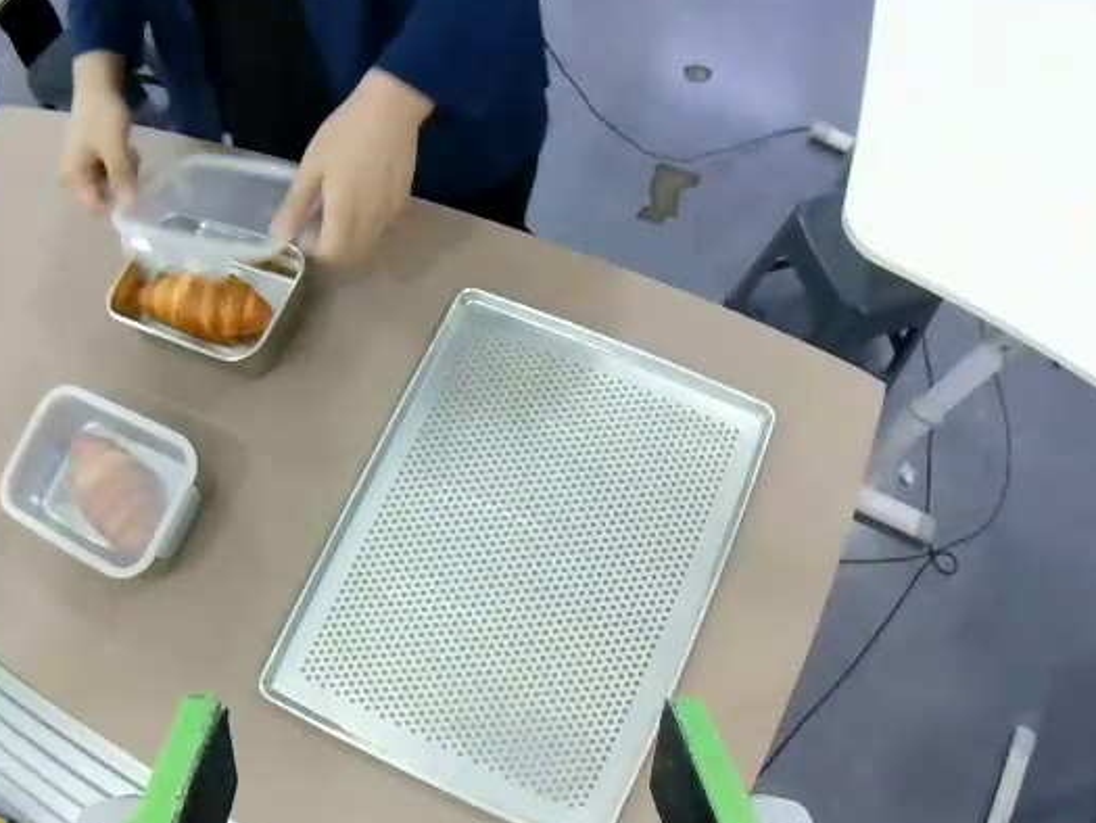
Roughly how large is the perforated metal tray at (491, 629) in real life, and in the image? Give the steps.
Real size ≈ 40.7 cm
Edge pixels: (424, 778), (628, 348)
Size in the image = √((628 - 424)² + (778 - 348)²) = 476 px
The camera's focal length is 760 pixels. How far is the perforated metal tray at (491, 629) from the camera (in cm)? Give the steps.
Distance = focal length × real size / size in the image = 760 × 40.7 / 476 = 65.0 cm
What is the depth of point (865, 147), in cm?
69.8
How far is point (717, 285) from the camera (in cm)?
163.5
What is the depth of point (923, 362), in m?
1.491
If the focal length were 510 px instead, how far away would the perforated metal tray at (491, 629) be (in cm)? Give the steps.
Distance = focal length × real size / size in the image = 510 × 40.7 / 476 = 43.6 cm
